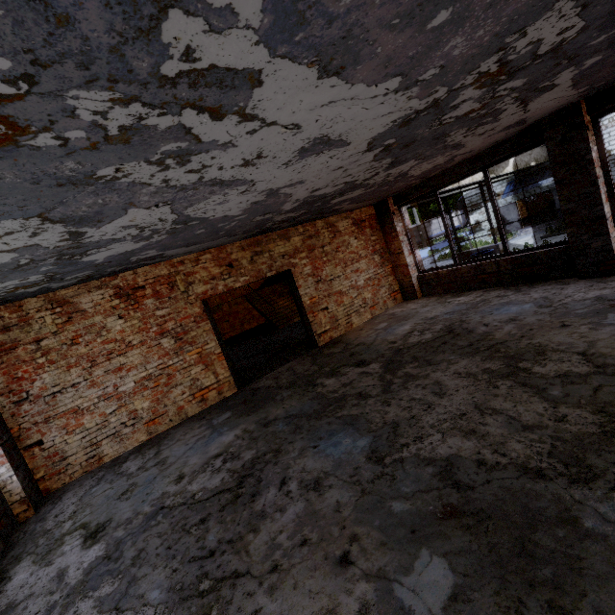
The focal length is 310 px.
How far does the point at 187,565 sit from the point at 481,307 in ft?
21.7

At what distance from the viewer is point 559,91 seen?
171 inches

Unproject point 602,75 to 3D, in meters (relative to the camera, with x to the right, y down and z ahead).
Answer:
(4.10, -3.23, 4.28)

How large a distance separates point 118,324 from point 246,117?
5197mm

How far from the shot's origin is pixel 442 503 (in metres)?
2.43

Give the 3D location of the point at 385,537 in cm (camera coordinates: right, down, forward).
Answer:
(59, 173, 232)

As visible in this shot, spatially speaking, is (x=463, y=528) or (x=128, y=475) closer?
(x=463, y=528)

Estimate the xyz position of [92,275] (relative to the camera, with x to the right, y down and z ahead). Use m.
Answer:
(-3.69, -0.55, 5.28)

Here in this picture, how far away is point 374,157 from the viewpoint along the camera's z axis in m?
4.25

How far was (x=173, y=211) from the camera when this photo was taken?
11.5 feet

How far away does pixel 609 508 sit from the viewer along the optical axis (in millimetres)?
1974

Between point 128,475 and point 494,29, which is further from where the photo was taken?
point 128,475

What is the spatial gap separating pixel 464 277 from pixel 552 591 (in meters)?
7.62

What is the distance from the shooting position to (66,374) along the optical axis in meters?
5.42

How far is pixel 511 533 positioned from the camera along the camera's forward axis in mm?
2033

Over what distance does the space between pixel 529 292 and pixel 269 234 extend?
597cm

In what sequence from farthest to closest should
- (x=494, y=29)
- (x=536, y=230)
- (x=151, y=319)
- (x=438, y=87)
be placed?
1. (x=536, y=230)
2. (x=151, y=319)
3. (x=438, y=87)
4. (x=494, y=29)

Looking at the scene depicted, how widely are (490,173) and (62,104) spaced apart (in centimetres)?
2015

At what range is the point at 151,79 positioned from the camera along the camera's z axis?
1.49 meters

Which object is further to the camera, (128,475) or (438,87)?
(128,475)

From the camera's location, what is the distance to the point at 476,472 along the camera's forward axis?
2.60 meters

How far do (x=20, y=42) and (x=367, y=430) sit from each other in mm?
4005

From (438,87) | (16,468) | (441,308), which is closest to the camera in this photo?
(438,87)
